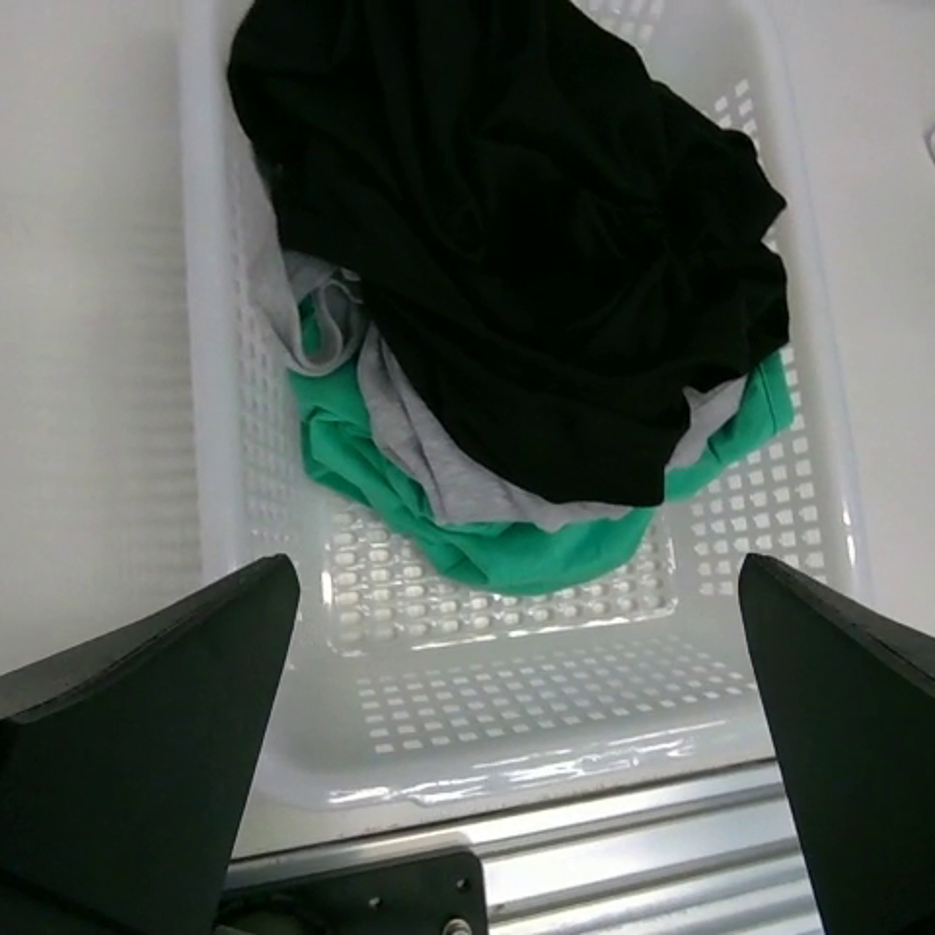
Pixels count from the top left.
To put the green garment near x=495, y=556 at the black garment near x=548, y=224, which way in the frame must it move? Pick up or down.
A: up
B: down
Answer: A: up
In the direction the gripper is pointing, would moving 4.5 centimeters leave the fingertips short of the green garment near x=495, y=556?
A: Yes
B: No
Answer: A: Yes
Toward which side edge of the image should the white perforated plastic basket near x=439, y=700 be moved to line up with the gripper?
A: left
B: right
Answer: B: right
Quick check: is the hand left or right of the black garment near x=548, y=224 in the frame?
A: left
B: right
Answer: A: left
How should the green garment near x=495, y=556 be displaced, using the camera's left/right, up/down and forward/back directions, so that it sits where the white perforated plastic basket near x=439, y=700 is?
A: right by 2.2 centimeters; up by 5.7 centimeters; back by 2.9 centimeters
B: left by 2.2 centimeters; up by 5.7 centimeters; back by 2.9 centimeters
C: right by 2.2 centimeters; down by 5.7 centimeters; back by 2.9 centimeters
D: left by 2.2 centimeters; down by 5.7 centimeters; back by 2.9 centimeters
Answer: D: left by 2.2 centimeters; down by 5.7 centimeters; back by 2.9 centimeters
